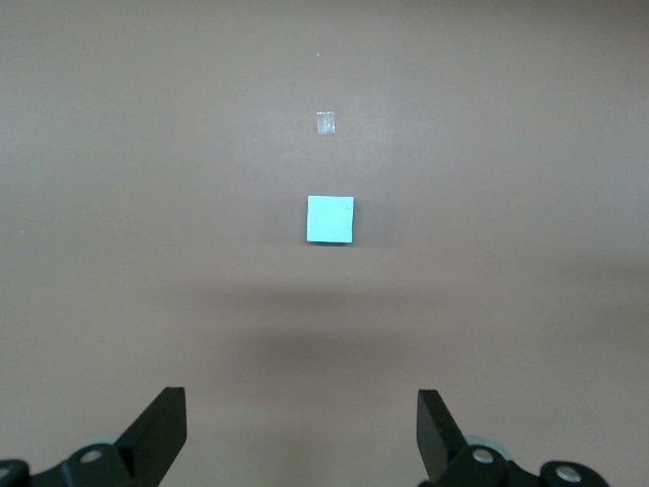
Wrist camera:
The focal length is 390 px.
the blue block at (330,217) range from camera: 52 centimetres
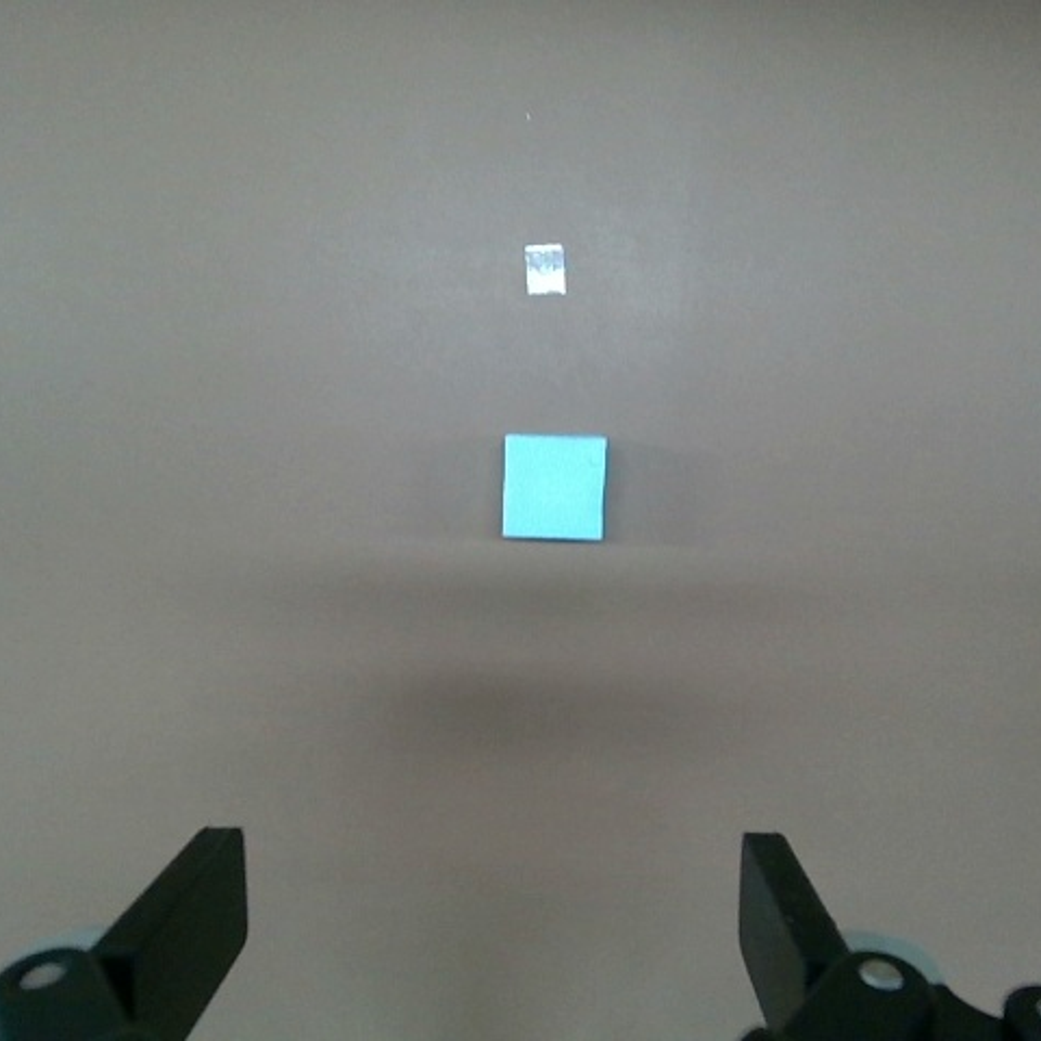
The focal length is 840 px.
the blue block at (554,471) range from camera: 50 centimetres
